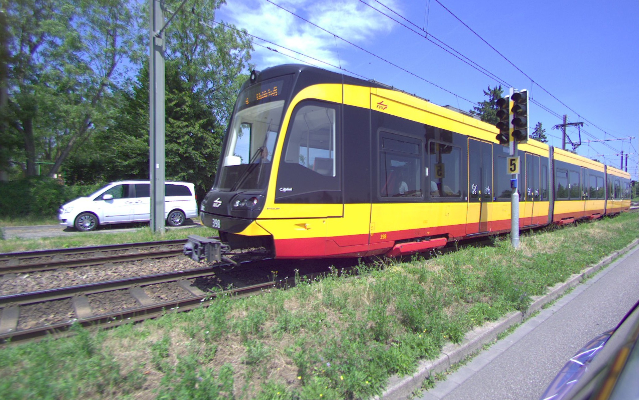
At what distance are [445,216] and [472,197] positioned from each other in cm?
138

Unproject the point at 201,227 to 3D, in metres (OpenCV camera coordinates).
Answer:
(-1.81, 0.47, 5.24)

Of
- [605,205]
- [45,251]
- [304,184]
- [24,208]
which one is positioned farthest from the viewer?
[605,205]

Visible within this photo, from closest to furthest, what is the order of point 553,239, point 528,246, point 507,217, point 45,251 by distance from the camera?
point 45,251, point 528,246, point 553,239, point 507,217

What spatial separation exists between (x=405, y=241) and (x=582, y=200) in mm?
13976

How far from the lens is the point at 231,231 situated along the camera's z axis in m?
4.59

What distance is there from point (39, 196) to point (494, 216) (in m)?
17.3

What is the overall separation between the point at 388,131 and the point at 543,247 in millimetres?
4897

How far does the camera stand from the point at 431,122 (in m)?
7.04

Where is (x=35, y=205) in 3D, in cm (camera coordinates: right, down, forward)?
(-1181, 36, 1395)

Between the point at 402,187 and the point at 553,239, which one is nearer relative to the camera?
the point at 402,187

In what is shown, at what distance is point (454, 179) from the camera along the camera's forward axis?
794cm

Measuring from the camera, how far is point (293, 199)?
192 inches

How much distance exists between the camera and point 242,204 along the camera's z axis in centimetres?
462

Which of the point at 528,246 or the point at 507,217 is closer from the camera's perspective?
the point at 528,246

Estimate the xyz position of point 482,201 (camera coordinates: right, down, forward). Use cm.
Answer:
(434, 13, 856)

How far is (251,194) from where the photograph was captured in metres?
4.66

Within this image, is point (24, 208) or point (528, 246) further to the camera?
point (24, 208)

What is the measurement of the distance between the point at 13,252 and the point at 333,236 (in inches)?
294

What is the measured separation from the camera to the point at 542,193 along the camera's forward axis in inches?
464

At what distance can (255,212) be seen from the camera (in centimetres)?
468

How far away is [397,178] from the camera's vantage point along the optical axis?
652cm

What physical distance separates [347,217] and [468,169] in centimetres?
582
